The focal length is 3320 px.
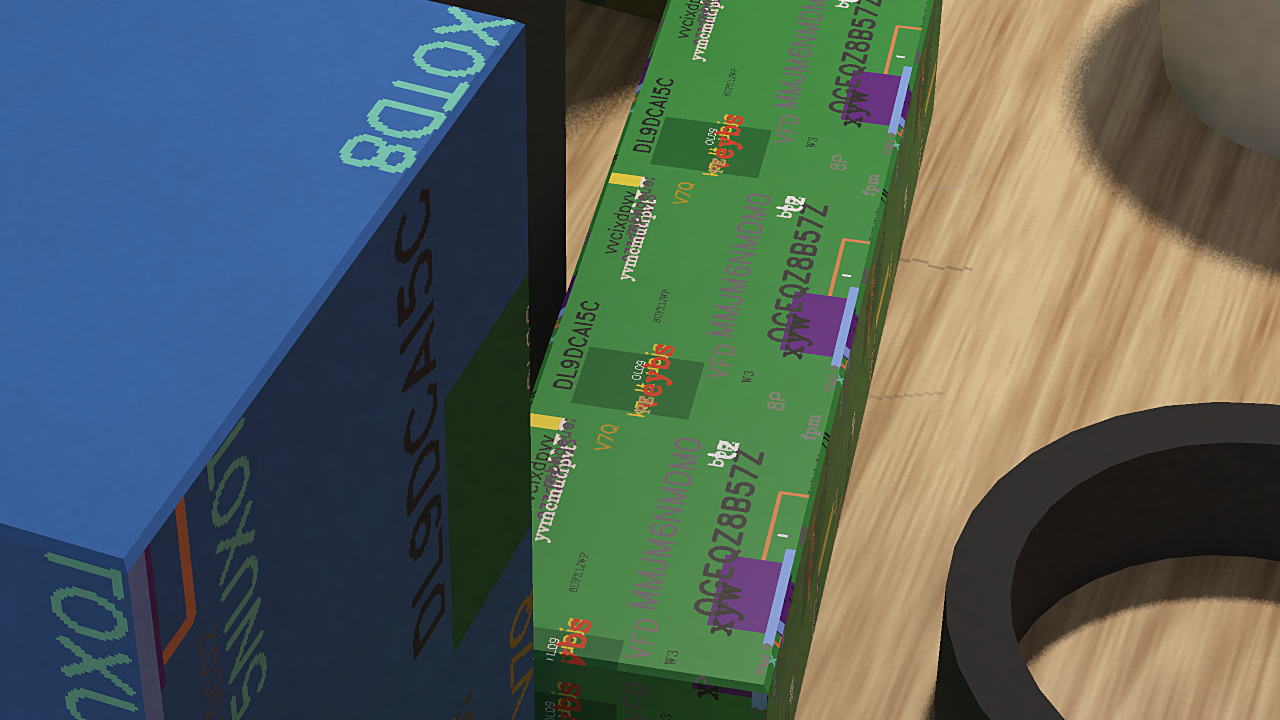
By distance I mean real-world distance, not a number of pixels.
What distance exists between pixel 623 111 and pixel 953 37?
2.65 inches

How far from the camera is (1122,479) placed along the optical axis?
50.8 cm

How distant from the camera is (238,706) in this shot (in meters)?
0.334

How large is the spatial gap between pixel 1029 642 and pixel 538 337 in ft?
0.315

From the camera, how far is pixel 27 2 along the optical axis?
0.366 m

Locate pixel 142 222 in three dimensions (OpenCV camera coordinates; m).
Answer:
(-0.050, -0.014, 0.336)

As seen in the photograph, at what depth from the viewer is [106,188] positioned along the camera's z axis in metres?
0.341

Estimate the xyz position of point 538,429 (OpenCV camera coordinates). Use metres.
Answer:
(-0.015, 0.010, 0.488)

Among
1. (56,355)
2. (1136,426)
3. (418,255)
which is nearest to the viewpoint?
(56,355)

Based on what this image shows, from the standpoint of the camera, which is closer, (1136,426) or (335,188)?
(335,188)

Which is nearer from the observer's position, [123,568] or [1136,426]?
[123,568]

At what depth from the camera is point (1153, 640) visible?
51.0cm

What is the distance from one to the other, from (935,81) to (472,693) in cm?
23.1

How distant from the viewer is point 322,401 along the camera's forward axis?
0.335 meters

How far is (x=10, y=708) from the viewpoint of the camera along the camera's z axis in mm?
318

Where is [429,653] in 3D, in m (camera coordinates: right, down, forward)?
(-0.025, 0.034, 0.388)

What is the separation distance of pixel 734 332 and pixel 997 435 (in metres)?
0.062

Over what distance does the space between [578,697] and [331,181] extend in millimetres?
134

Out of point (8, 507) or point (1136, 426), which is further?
point (1136, 426)

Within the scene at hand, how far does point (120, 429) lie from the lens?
31.3cm

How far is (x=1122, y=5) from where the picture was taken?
2.099 ft

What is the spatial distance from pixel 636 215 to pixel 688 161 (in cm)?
1.7

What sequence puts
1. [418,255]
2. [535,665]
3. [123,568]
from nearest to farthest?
[123,568]
[418,255]
[535,665]
